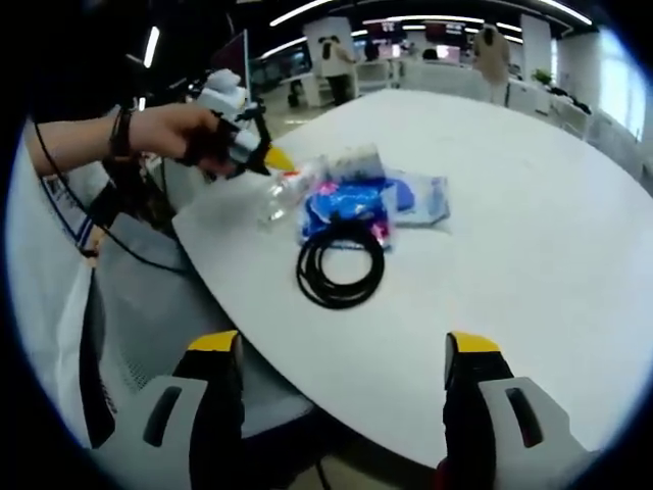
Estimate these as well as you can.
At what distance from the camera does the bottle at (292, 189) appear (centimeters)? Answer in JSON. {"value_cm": 32.8}
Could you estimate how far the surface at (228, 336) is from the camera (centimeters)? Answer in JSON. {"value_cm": 9.2}
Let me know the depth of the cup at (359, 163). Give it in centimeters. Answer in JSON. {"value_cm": 30.0}
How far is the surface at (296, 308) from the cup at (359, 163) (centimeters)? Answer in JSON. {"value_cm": 21.5}
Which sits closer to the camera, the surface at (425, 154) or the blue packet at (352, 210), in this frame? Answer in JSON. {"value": "blue packet at (352, 210)"}
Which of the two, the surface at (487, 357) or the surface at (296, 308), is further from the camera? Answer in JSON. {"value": "surface at (296, 308)"}
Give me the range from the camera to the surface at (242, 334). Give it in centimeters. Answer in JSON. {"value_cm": 22.5}
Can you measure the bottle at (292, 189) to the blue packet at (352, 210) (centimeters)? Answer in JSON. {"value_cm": 10.4}
